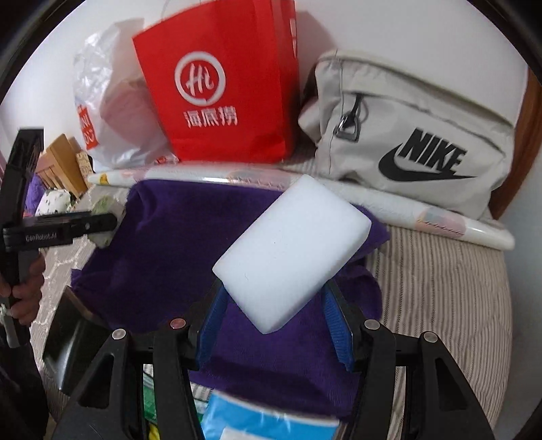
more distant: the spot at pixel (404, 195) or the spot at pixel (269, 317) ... The spot at pixel (404, 195)
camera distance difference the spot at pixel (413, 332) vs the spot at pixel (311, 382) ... 2.7 centimetres
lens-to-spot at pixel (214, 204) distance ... 26.0 centimetres
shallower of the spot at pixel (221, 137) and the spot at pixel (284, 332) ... The spot at pixel (284, 332)
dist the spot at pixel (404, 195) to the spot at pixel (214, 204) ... 24.5 centimetres
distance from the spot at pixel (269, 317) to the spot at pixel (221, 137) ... 28.7 centimetres
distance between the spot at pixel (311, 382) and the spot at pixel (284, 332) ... 5.3 centimetres
